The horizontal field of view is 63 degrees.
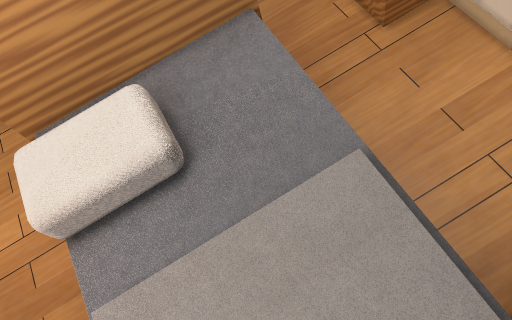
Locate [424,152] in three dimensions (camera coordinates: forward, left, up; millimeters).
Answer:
(1747, -711, 32)

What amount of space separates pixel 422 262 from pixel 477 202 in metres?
0.780

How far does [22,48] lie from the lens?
4.144 ft

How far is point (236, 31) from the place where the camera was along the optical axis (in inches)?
60.48

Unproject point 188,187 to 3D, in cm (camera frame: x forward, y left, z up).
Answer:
(129.0, 21.0, -8.6)

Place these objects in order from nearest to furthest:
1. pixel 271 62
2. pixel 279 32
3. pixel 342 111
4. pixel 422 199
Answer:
pixel 271 62
pixel 422 199
pixel 342 111
pixel 279 32

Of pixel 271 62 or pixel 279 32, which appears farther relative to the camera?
pixel 279 32

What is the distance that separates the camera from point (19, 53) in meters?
1.271

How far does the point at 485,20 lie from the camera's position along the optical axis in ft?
6.283

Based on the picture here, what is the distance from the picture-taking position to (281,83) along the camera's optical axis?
138.6 cm

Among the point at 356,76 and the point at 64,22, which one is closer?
the point at 64,22

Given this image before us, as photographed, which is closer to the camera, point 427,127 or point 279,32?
point 427,127

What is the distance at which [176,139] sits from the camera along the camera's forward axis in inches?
54.35

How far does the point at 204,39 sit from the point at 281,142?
551mm

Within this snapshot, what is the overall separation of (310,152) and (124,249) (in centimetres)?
63.1

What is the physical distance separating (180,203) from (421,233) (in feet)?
2.258

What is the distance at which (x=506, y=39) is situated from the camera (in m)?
1.863

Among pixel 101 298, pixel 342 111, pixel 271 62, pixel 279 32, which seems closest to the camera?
pixel 101 298

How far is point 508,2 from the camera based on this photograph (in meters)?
1.753

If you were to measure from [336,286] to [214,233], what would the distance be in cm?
38.4

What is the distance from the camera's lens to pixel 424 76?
6.258 feet

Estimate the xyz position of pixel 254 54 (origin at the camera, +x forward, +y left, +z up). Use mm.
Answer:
(1468, 5, 374)

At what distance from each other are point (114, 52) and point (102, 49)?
43 millimetres
